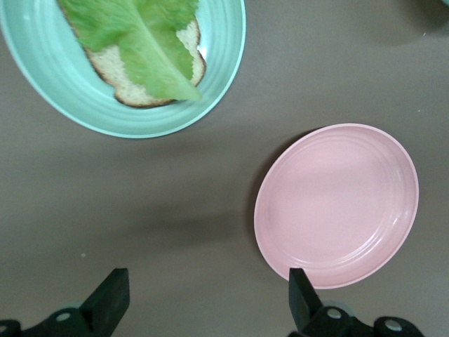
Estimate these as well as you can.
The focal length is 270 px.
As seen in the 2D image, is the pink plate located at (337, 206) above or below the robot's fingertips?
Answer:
above
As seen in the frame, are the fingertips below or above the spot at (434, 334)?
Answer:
above
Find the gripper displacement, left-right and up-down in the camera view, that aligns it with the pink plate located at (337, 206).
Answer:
0.142 m right, then 0.007 m up
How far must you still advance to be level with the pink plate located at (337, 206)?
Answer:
0.162 m
